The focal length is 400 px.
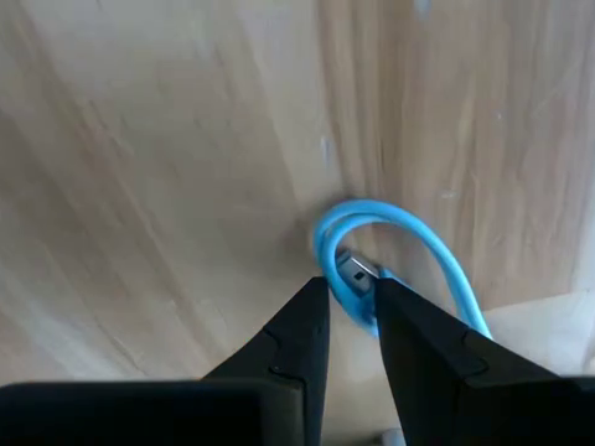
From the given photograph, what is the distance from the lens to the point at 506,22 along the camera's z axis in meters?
0.079

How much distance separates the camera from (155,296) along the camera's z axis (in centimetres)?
11.7

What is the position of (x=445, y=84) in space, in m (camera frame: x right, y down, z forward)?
(0.033, -0.030, 0.086)

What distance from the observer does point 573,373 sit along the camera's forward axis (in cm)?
15.3

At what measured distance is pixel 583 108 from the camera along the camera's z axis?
9.0 cm

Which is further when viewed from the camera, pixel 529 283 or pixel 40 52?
pixel 529 283

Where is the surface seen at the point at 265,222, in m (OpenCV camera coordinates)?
(-0.008, 0.000, 0.104)

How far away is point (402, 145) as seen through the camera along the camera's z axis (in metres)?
0.094

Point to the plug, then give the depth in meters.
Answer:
[352, 268], 0.108 meters

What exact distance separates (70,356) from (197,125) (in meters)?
0.089

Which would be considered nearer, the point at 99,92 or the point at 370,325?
the point at 99,92

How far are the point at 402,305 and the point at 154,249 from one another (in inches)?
2.56

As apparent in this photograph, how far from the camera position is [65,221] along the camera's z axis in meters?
0.101

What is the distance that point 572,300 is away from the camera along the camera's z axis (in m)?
0.128

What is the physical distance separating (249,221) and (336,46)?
0.153 ft

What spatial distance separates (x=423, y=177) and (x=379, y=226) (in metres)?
0.017

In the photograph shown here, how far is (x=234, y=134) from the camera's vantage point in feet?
0.297

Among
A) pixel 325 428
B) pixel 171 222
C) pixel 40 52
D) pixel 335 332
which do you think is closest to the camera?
pixel 40 52

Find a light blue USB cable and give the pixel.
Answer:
[433,243]
